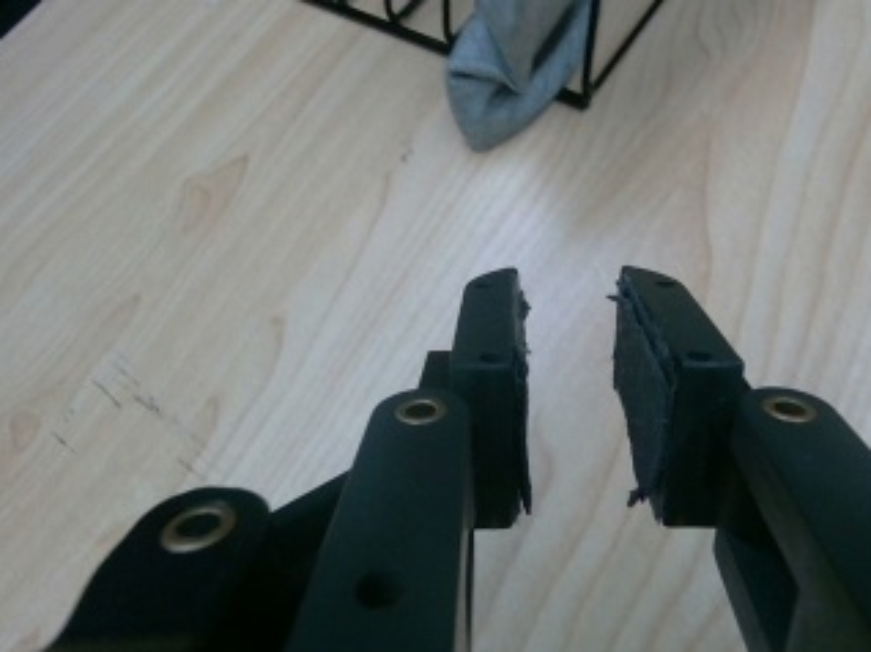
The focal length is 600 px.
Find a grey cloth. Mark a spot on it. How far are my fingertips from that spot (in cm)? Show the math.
Where the fingertips would meet: pixel (579, 339), depth ≈ 11.2 cm
Grey cloth: pixel (519, 47), depth ≈ 19.6 cm
Ahead = object depth - fingertip depth = 19.6 - 11.2 = 8.4 cm
Right of the fingertips ≈ -1.2 cm
Down from the fingertips ≈ -9.5 cm
Total distance = sqrt(ahead^2 + right^2 + down^2) = sqrt(8.4^2 + (-1.2)^2 + (-9.5)^2) = 12.7 cm
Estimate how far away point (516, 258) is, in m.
0.19
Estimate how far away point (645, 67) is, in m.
0.21
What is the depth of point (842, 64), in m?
0.20
